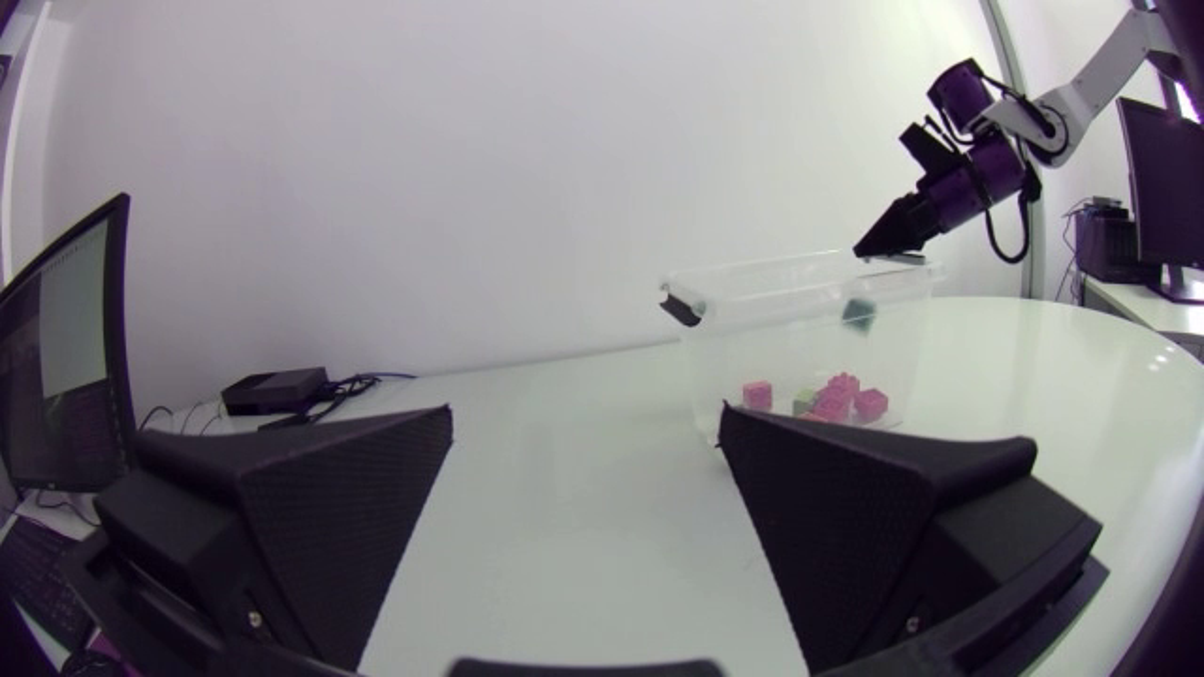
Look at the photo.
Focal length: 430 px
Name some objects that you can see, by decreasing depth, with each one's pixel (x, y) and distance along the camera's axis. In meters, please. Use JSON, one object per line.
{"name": "black power adapter box", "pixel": [292, 392], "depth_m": 0.654}
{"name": "pink block", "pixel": [871, 405], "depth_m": 0.364}
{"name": "pink block", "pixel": [832, 409], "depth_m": 0.359}
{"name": "pink block", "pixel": [757, 395], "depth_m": 0.351}
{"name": "clear plastic bin", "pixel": [796, 324], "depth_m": 0.336}
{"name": "green block", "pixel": [858, 314], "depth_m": 0.332}

